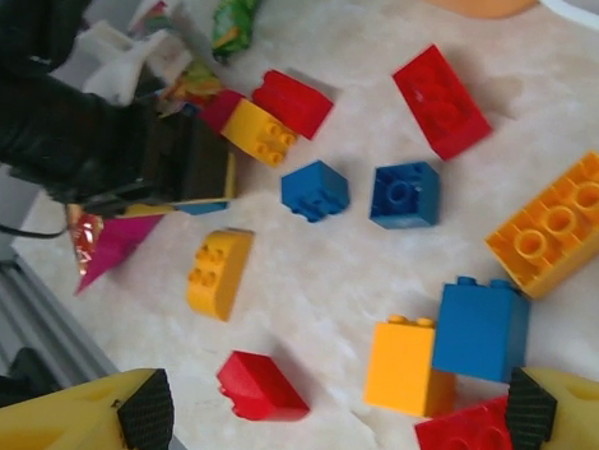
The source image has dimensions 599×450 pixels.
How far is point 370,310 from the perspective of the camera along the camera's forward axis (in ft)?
0.935

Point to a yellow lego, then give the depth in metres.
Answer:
[259, 131], 0.350 metres

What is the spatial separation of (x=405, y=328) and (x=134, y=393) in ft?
0.557

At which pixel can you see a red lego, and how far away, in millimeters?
[293, 102], 355 millimeters

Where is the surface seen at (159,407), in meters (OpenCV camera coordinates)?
(-0.025, 0.032, 0.092)

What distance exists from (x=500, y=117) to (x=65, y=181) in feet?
0.836

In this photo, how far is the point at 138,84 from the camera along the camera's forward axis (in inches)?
13.47

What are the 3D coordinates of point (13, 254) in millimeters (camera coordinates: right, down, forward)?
(-374, 38, 686)

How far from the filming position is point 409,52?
32.7 cm

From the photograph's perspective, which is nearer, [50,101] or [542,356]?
[542,356]

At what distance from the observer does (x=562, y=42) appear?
0.850ft

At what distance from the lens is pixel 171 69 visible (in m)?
0.350

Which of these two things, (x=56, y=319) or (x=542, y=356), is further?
(x=56, y=319)

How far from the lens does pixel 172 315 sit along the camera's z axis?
0.394m

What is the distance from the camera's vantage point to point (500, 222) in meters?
0.251

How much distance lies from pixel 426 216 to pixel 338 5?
0.216 metres

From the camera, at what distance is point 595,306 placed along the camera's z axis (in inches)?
8.33

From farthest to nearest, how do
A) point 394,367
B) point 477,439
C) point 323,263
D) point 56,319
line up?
point 56,319, point 323,263, point 394,367, point 477,439

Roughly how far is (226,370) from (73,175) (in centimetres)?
14.5
